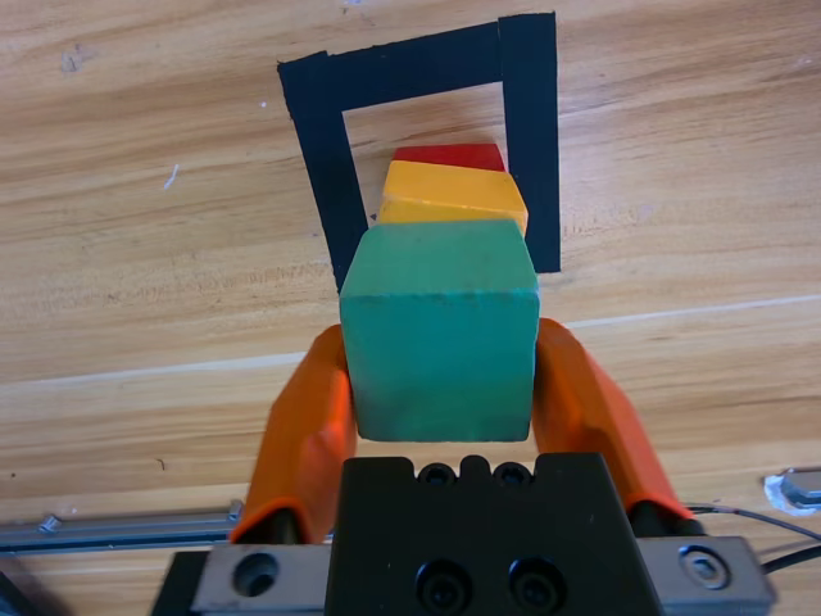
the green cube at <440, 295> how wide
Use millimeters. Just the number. 40
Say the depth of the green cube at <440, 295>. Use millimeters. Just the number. 100
